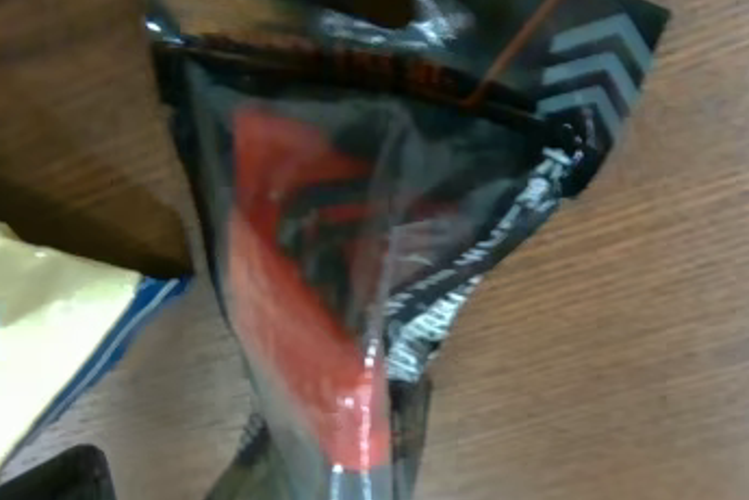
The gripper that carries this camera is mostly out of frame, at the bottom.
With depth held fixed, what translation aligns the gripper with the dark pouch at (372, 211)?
Left: 1.3cm, up: 2.6cm

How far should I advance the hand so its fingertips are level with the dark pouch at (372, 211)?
3.4cm

